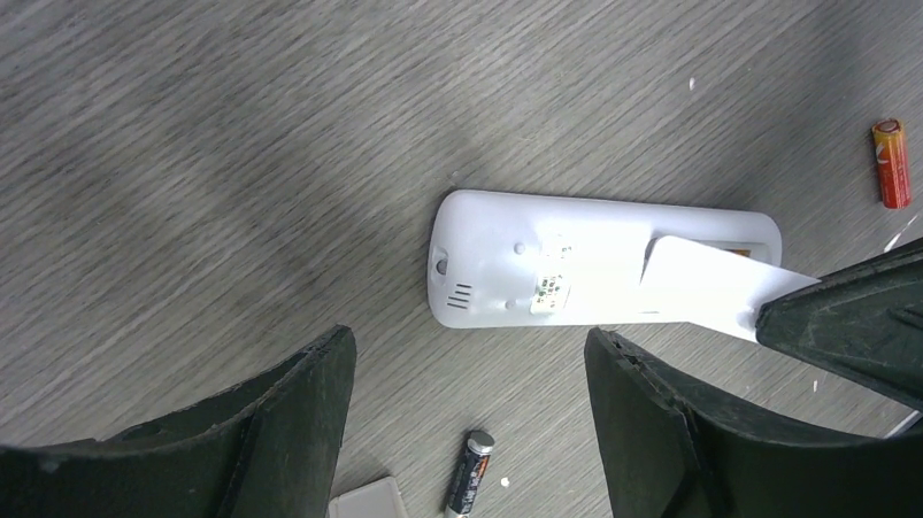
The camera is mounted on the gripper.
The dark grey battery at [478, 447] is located 2.4 inches from the end effector's fingertips.
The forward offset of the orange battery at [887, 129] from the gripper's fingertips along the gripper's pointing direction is 4.1 inches.
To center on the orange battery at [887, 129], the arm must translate right.
